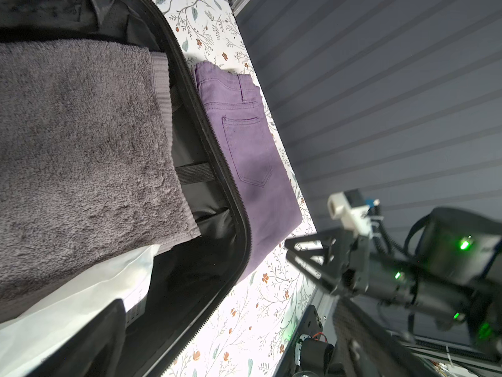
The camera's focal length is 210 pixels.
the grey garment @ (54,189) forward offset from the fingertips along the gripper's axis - 4 inches
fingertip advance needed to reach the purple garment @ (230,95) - 16 inches
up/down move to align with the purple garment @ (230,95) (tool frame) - 2 inches up
